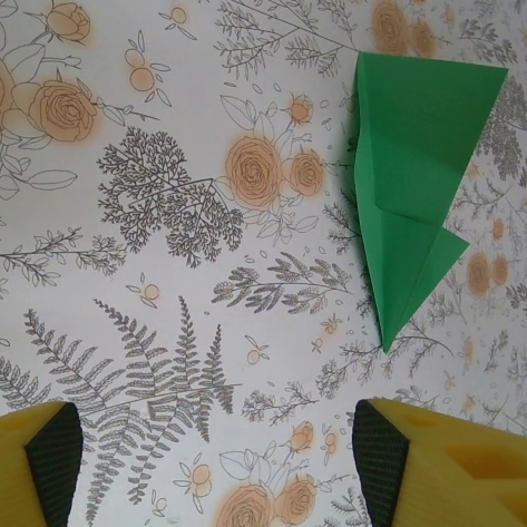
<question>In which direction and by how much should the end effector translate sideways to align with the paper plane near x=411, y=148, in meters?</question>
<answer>right 0.131 m</answer>
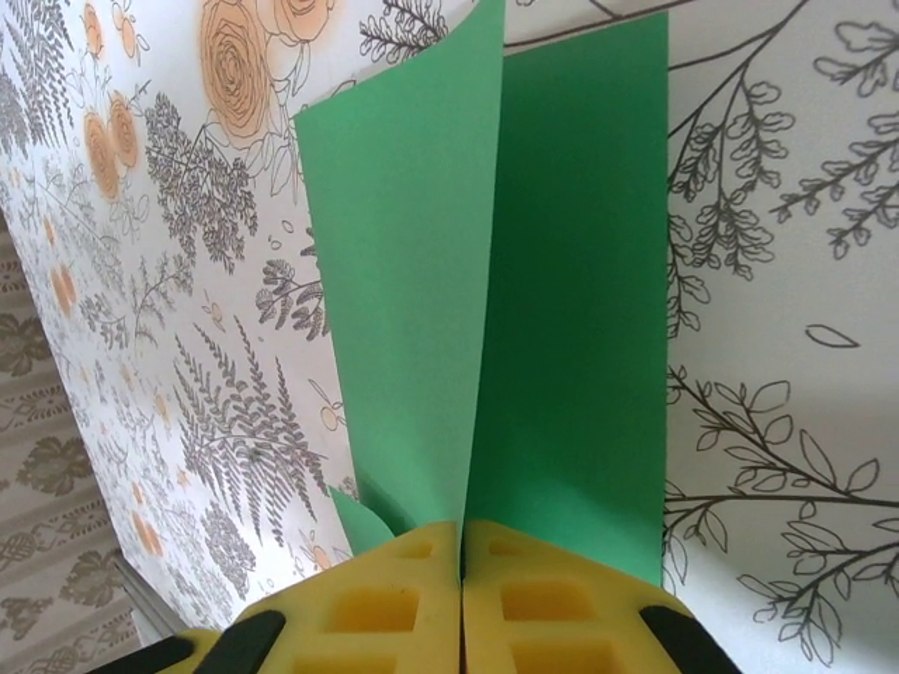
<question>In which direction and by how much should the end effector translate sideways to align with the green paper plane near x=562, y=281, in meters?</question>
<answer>right 0.017 m</answer>
